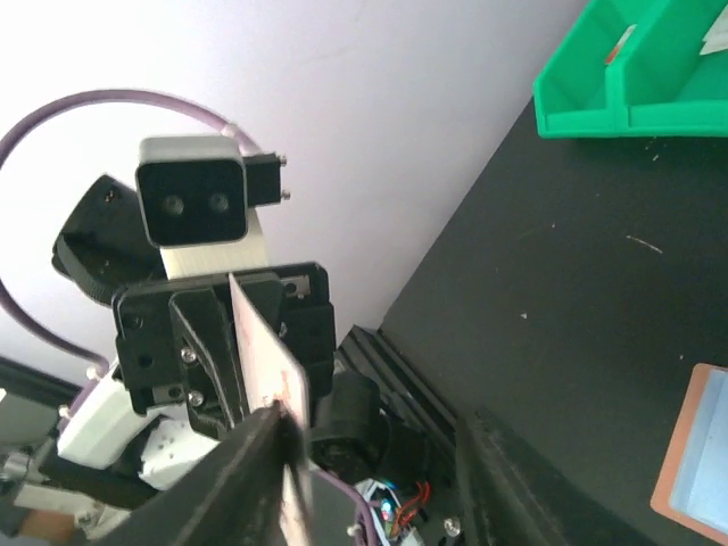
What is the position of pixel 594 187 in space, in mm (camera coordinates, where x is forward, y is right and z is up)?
(479, 255, 95)

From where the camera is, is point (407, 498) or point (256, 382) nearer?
point (256, 382)

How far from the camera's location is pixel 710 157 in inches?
15.19

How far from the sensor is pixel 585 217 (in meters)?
0.467

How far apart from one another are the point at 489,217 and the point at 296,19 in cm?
38.0

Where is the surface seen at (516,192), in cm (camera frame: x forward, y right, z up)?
(58.6, 20.8, 10.8)

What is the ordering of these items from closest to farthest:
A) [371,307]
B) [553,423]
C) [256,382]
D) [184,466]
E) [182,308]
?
1. [256,382]
2. [182,308]
3. [553,423]
4. [184,466]
5. [371,307]

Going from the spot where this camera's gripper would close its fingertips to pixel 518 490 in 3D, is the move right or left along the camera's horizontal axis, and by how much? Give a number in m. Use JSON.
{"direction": "right", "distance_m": 0.018}

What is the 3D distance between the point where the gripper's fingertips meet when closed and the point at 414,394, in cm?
46.6

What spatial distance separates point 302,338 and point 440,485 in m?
0.288

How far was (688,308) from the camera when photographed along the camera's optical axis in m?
0.336

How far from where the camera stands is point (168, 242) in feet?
0.621

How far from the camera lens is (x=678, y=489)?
0.278 metres

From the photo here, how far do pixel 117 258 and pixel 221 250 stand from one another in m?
0.094

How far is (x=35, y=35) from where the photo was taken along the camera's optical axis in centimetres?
52.6

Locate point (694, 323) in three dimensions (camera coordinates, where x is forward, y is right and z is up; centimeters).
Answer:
(32.7, 24.9, -3.7)

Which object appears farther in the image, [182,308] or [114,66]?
[114,66]

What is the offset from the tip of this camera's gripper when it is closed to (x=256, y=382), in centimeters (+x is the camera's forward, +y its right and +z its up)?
(2.9, -3.2, 0.3)

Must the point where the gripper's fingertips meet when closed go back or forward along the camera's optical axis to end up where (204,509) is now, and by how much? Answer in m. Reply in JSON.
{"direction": "back", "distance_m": 0.040}

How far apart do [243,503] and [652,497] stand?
1.091ft

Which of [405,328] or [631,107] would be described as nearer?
[631,107]

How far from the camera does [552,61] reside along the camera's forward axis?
527mm

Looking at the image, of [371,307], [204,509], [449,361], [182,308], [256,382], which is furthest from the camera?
[371,307]

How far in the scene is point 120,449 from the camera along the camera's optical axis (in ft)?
1.451

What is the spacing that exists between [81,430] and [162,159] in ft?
1.192

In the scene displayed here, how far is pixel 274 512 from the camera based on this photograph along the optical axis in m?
0.083

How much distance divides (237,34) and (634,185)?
517mm
